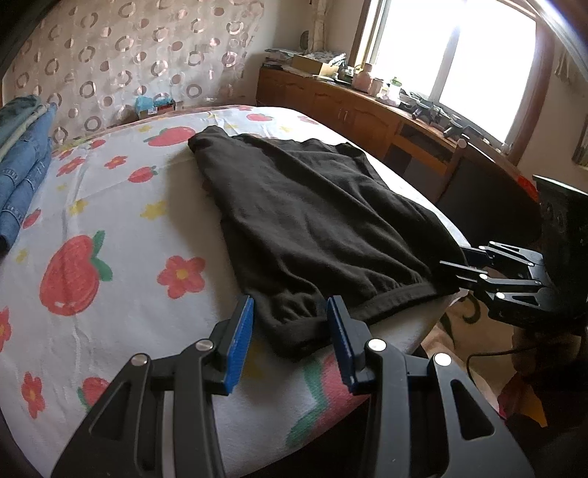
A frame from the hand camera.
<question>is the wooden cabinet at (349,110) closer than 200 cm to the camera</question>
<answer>Yes</answer>
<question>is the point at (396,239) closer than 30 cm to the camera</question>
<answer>Yes</answer>
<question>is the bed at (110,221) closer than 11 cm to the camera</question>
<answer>No</answer>
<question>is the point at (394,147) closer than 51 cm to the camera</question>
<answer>No</answer>
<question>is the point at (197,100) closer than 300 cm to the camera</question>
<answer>Yes</answer>
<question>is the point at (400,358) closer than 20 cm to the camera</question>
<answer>Yes</answer>
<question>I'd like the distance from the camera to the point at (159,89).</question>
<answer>131.6 cm.</answer>
